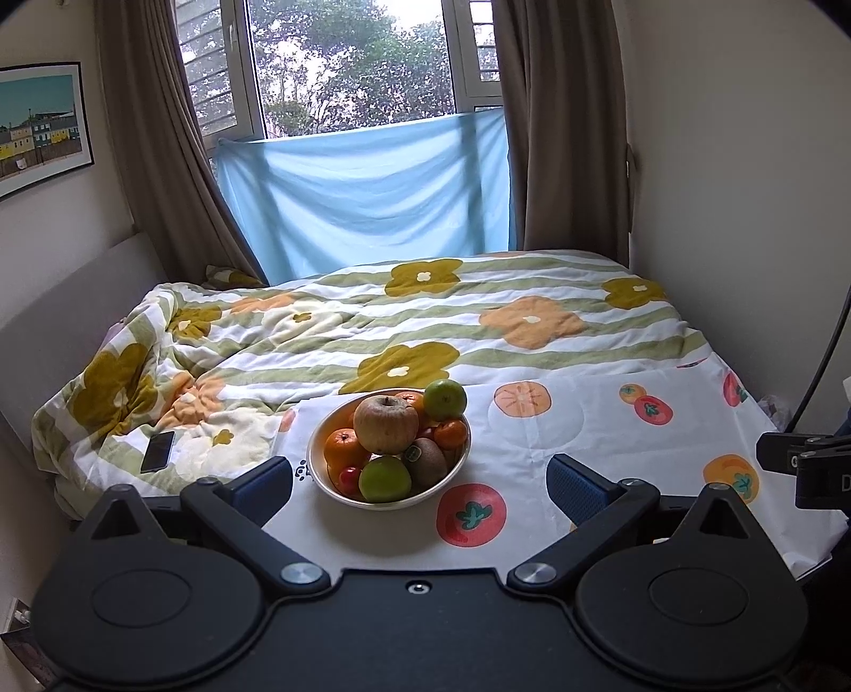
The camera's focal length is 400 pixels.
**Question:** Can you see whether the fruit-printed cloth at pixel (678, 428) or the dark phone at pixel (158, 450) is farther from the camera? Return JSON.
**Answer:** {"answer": "dark phone"}

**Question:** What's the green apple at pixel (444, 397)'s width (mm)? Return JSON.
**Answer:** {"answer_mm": 50}

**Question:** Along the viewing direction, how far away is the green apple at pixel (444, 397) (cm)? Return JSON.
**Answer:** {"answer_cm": 45.8}

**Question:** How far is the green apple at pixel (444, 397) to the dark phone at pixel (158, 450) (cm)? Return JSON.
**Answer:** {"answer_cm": 75.5}

